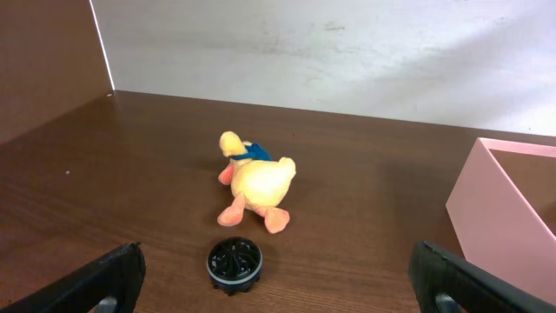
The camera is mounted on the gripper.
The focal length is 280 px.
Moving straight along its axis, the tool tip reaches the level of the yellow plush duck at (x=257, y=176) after 8 in.
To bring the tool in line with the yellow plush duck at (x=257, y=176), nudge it left.
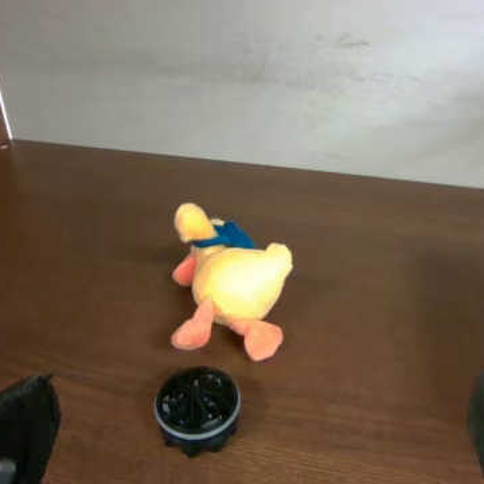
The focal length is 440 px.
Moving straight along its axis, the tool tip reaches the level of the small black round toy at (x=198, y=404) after 5 in.
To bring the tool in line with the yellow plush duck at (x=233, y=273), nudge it left.
